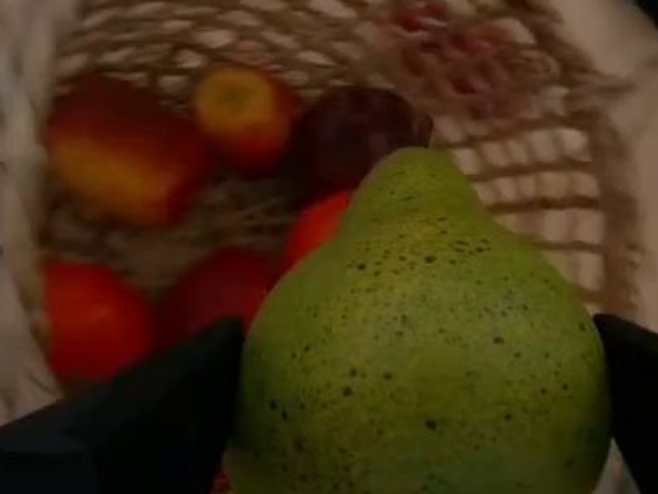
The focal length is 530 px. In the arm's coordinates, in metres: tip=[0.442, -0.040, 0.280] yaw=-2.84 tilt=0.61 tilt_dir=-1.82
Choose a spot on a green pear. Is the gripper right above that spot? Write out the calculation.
Green pear: pixel (420, 354)
Where the gripper would land: (424, 345)
Error right in the image ≈ -0.013 m
Error up in the image ≈ -0.001 m
Image right, in the arm's axes = (cos(yaw), sin(yaw)) = (cos(-2.84), sin(-2.84)) = (-0.955, -0.297)
Image up, in the arm's axes = (-sin(yaw), cos(yaw)) = (0.297, -0.955)
Move = error right × image right + error up × image up = -0.013 × (-0.955, -0.297) + (-0.001) × (0.297, -0.955) = (0.012, 0.005) m
Goal = tip + move = (0.442, -0.040) + (0.012, 0.005) = (0.454, -0.035) m
Length of the move = √(0.012² + 0.005²) = 0.013 m
Lined up (within 0.02 m)? 0.013 < 0.02, so yes
